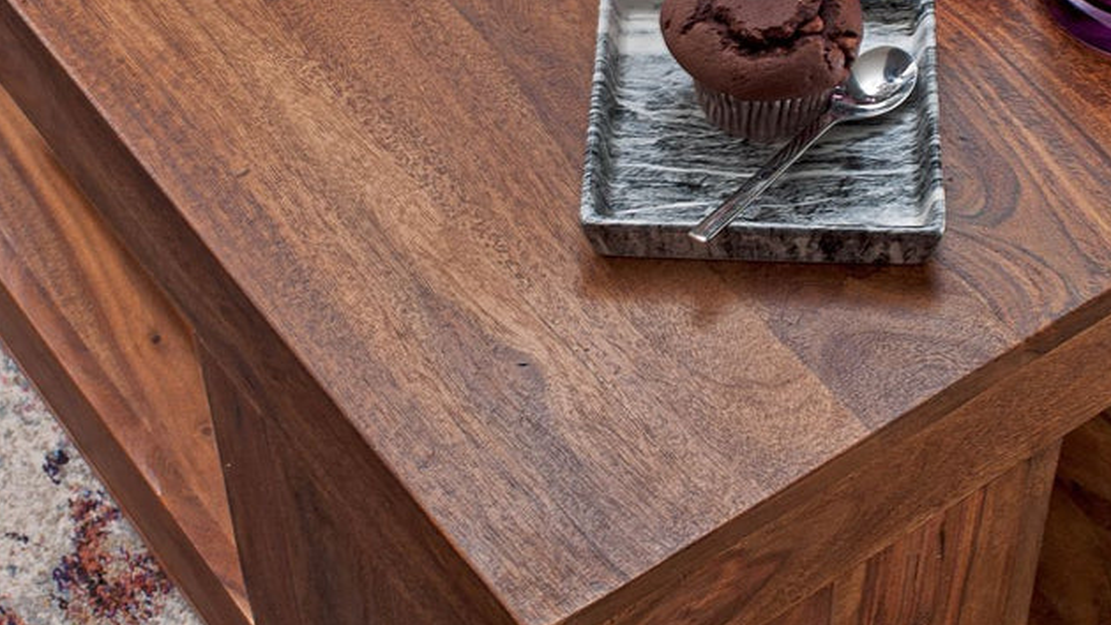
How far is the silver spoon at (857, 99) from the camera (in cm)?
104.4
